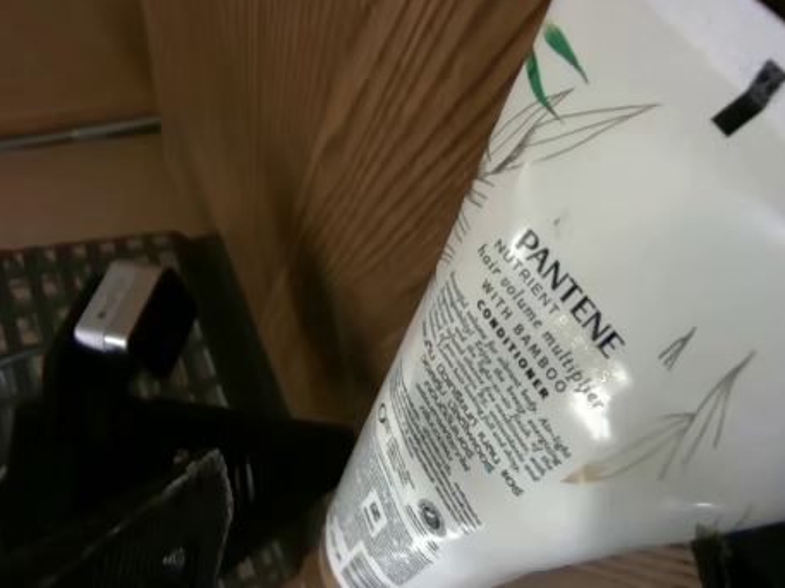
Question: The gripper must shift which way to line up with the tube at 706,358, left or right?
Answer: Right, no doubt.

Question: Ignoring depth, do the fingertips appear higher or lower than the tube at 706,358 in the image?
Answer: In the image, the fingertips appear lower than the tube at 706,358.

